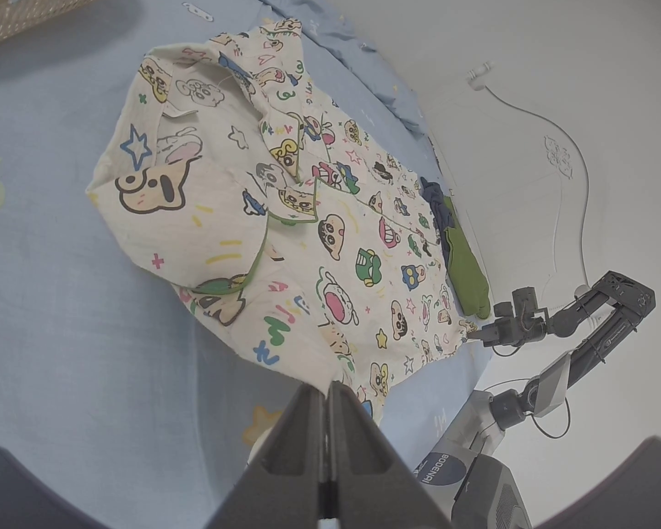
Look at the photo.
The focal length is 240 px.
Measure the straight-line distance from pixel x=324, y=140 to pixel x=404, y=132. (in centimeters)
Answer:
around 62.2 cm
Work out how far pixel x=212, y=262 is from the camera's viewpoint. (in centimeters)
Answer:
around 10.7 cm
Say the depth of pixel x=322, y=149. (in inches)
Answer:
around 11.3 in
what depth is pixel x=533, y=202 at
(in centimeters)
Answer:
around 81.4 cm
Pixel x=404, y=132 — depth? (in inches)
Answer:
around 30.4 in
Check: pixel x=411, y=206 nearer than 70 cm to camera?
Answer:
yes
